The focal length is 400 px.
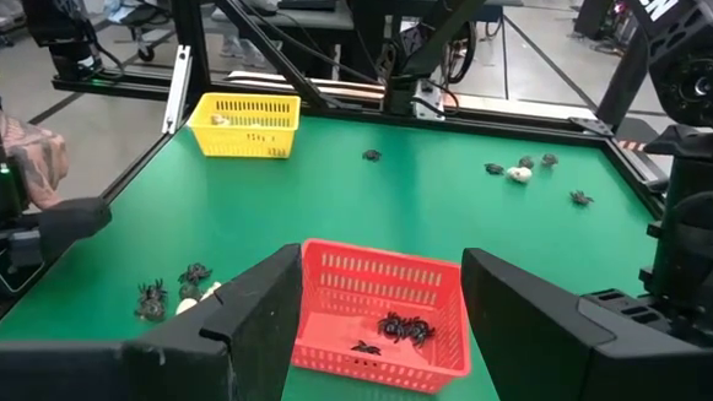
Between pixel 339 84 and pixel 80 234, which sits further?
pixel 339 84

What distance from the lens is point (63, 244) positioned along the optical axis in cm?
36.0

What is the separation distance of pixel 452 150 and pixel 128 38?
9.725ft

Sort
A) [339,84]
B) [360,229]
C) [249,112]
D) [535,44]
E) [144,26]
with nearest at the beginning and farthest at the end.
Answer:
1. [360,229]
2. [249,112]
3. [339,84]
4. [144,26]
5. [535,44]

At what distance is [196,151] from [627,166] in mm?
678

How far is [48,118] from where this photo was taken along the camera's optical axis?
6.971 feet

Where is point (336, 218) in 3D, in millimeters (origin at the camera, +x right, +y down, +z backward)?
(-25, 23, -506)

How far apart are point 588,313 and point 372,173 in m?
0.529

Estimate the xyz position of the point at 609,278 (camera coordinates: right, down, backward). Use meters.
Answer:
(0.291, 0.090, -0.460)

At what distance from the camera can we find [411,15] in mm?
989

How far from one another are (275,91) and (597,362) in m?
0.735

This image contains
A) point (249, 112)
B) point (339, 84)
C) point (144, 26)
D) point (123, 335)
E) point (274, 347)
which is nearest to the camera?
point (274, 347)

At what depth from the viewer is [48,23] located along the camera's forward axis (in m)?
0.647

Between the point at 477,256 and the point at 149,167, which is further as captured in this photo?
the point at 149,167

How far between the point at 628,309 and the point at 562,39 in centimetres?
471.0

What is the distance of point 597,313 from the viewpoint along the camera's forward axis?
0.068 metres

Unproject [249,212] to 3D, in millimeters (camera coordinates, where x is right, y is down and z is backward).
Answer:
(-135, 15, -500)

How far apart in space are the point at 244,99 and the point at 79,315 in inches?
15.37

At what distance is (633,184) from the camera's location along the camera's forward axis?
2.004 ft

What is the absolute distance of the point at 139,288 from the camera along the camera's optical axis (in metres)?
0.390

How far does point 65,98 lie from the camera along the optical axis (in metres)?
2.276

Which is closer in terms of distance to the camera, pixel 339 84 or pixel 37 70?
pixel 339 84

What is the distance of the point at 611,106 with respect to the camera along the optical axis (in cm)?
229.9
